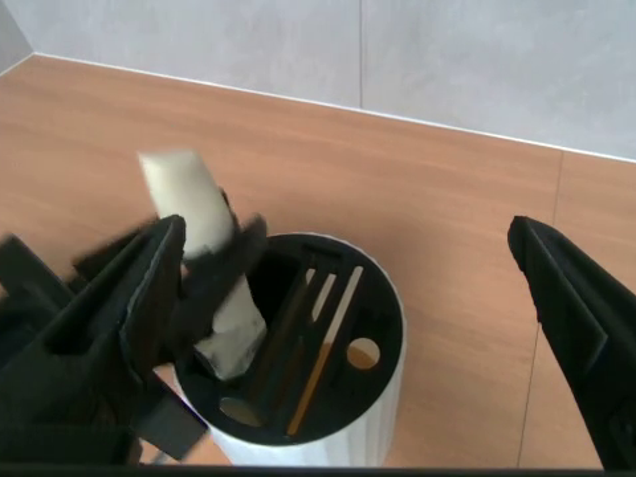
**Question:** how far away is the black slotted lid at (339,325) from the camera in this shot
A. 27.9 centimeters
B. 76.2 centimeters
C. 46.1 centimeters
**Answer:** A. 27.9 centimeters

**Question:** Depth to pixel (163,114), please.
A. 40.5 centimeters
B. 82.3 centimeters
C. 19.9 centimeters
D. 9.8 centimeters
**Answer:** B. 82.3 centimeters

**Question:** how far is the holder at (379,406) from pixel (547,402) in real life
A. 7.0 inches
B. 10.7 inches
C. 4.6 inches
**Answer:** B. 10.7 inches

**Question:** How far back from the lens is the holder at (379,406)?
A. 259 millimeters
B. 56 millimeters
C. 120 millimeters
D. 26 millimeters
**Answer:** A. 259 millimeters

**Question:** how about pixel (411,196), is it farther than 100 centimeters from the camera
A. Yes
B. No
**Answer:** B. No

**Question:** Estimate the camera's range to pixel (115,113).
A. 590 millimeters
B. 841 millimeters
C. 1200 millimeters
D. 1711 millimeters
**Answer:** B. 841 millimeters

